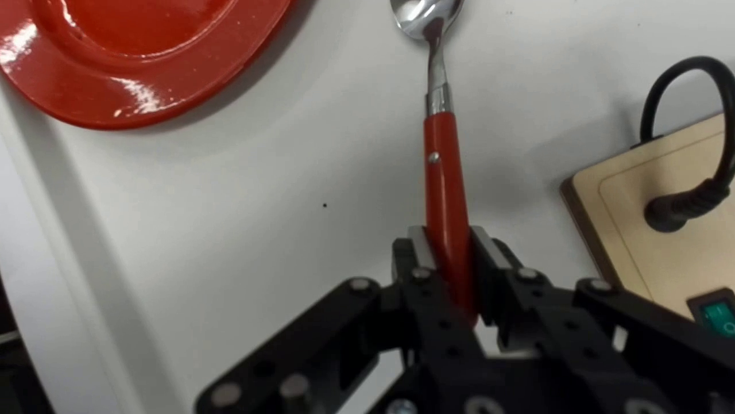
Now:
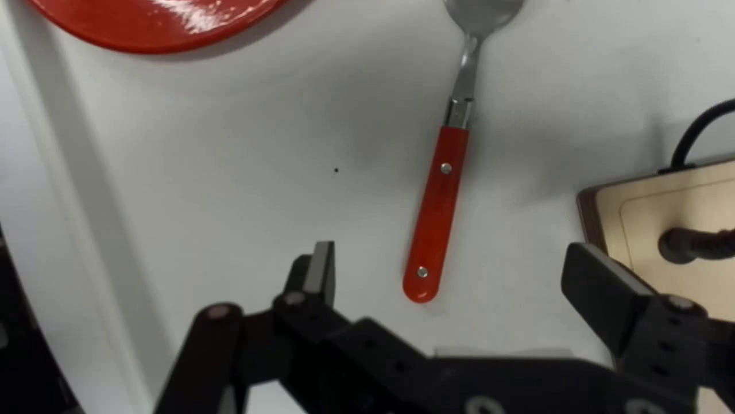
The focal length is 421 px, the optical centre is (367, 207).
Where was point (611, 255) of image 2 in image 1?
[600, 235]
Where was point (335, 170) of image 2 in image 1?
[323, 206]
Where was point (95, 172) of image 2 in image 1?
[100, 247]
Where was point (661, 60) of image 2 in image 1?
[609, 47]
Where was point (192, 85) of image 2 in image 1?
[181, 149]
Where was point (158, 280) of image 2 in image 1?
[170, 343]
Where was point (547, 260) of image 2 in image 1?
[544, 255]
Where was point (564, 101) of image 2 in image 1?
[526, 101]
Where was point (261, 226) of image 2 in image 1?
[262, 271]
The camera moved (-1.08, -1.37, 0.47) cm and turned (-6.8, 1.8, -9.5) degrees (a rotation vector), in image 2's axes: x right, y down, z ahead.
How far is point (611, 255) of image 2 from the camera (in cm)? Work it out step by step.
In image 1: (600, 235)
Lens distortion: small
Without the rotation = (600, 235) rotated by (6.8, -1.8, 9.5) degrees = (578, 221)
Parallax in y = 221 - 255 = -34 px
Pixels from centre = 221 - 207 = 14 px
Depth = (focal length * move down - pixels from centre * move ahead) / parallax = (421 * (-1.37) - 14 * 0.47) / (-34) = (-576.77 - 6.58) / (-34) = -583.35 / (-34) = 17.2 cm
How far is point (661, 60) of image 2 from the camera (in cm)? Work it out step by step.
In image 1: (609, 47)
Lens distortion: small
Without the rotation = (609, 47) rotated by (6.8, -1.8, 9.5) degrees = (631, 34)
Parallax in x = 631 - 661 = -30 px
Pixels from centre = 631 - 367 = 264 px
Depth = (focal length * move right - pixels from centre * move ahead) / parallax = (421 * (-1.08) - 264 * 0.47) / (-30) = (-454.68 - 124.08) / (-30) = -578.76 / (-30) = 19.3 cm
